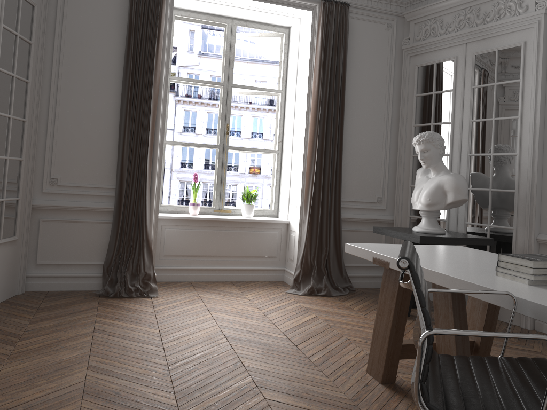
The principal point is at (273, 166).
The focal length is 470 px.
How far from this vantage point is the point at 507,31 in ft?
14.3

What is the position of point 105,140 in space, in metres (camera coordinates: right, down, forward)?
(-1.59, -0.25, 4.48)

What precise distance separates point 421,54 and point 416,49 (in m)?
0.09

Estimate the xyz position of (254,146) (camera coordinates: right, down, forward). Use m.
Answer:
(-0.35, -0.37, 8.53)

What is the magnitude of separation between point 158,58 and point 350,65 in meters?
2.10

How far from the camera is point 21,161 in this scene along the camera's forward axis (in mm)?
4003

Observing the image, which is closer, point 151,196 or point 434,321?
point 434,321

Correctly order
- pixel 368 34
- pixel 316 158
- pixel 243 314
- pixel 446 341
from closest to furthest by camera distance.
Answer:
pixel 446 341 < pixel 243 314 < pixel 316 158 < pixel 368 34

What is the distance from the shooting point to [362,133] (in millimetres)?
5324

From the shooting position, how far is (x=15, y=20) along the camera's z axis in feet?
12.4

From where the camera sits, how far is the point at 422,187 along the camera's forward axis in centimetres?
427

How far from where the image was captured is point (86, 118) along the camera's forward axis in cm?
443

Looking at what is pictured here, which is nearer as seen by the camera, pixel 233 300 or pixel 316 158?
pixel 233 300

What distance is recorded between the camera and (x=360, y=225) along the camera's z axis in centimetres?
530

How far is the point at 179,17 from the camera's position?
18.1 ft

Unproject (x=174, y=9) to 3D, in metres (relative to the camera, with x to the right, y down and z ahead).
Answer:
(-1.12, -1.79, 5.37)

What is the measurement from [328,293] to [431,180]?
5.04ft

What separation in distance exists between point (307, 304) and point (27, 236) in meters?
2.59

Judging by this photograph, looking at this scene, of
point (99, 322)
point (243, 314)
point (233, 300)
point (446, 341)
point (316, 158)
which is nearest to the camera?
point (446, 341)

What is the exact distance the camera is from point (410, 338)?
3584mm

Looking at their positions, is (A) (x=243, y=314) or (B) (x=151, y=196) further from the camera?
(B) (x=151, y=196)

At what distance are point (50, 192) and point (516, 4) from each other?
4.59 m

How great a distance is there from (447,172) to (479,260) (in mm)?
1683
